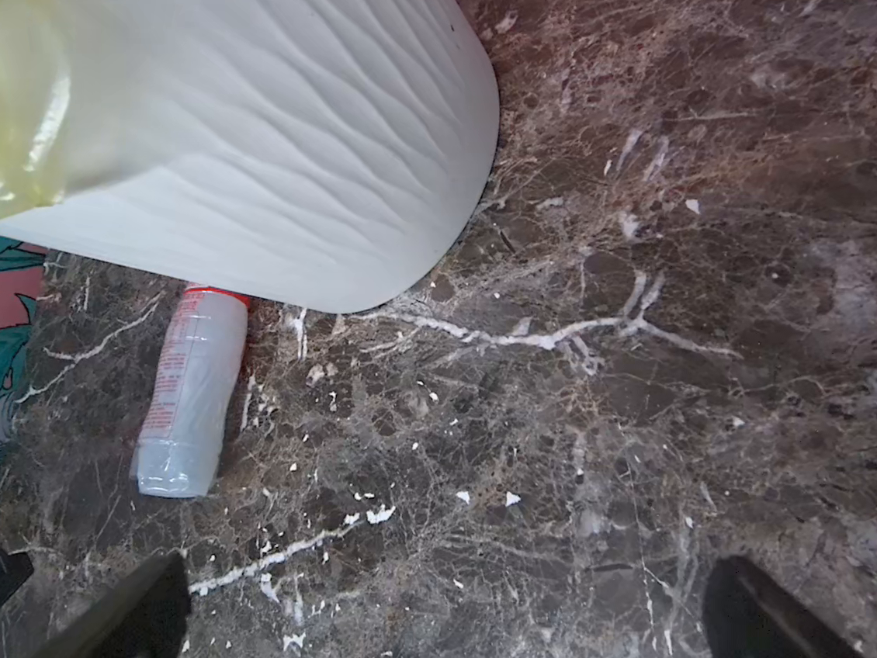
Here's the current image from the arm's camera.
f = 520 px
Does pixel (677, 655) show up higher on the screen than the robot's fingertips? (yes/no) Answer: no
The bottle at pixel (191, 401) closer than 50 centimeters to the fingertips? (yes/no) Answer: yes
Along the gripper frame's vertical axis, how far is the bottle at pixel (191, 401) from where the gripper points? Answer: down: 13.3 centimeters
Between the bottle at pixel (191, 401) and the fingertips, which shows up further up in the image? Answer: the bottle at pixel (191, 401)
